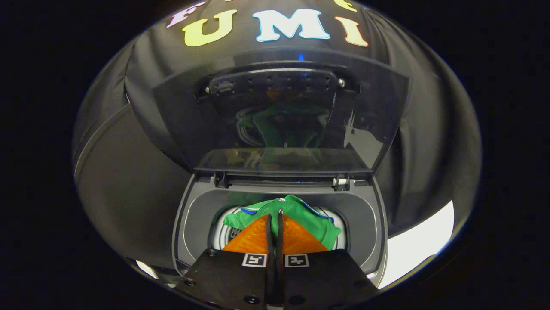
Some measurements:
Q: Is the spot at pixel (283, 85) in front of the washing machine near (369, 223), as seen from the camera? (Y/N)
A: Y.
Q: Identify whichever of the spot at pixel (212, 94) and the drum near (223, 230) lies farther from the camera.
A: The drum near (223, 230).
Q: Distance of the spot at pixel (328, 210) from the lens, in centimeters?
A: Approx. 26.0 centimetres.
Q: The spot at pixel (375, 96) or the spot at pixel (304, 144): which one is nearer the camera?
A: The spot at pixel (375, 96).
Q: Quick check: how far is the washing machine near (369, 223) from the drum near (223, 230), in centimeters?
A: Approx. 29.2 centimetres.
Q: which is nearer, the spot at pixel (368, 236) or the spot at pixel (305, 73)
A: The spot at pixel (305, 73).
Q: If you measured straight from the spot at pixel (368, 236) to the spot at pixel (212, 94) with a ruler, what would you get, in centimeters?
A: Approx. 35.3 centimetres.
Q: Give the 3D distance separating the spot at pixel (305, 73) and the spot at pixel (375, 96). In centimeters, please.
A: Approx. 9.7 centimetres.
